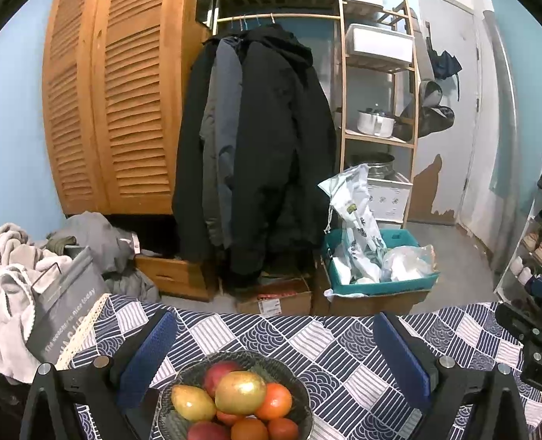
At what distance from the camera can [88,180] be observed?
75.8cm

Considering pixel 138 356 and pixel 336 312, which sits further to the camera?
pixel 336 312

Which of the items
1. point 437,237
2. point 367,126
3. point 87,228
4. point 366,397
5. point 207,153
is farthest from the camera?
point 437,237

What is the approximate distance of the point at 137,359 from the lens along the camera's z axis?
0.228ft

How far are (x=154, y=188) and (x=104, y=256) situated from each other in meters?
0.30

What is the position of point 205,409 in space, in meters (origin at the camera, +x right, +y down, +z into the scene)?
(-0.102, 0.283, 0.266)

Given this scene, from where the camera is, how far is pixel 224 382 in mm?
262

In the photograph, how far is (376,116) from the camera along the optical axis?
0.75 meters

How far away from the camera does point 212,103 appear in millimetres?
584

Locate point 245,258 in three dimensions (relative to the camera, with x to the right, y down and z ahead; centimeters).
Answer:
(-7.4, 11.1, 67.5)

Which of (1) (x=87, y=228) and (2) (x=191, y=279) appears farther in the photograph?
(2) (x=191, y=279)

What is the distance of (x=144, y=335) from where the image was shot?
8.1cm

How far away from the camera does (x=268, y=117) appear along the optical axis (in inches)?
22.73

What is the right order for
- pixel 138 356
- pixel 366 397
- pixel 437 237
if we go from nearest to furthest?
pixel 138 356
pixel 366 397
pixel 437 237

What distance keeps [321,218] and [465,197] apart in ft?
5.53

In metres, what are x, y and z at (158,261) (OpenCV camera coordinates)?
(-0.469, 0.163, 0.899)

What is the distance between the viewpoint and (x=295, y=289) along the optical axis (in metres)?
0.86

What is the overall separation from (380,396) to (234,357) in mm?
279

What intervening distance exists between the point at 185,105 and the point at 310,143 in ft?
1.25

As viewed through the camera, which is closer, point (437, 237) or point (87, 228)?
point (87, 228)

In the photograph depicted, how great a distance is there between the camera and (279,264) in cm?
99.8

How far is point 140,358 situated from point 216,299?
0.98m

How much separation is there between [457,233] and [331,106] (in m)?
1.50
